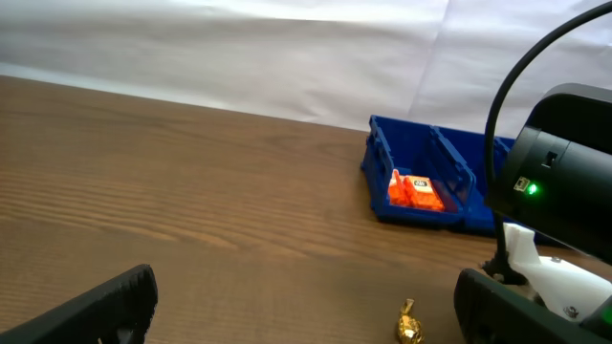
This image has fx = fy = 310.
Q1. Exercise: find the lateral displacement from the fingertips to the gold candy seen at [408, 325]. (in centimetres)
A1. 8.5 cm right

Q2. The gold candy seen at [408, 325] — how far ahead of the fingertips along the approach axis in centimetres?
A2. about 11.0 cm

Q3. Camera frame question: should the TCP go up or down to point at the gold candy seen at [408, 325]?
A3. down

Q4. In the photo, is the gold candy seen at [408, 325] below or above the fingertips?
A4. below

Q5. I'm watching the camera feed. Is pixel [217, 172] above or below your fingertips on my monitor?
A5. above

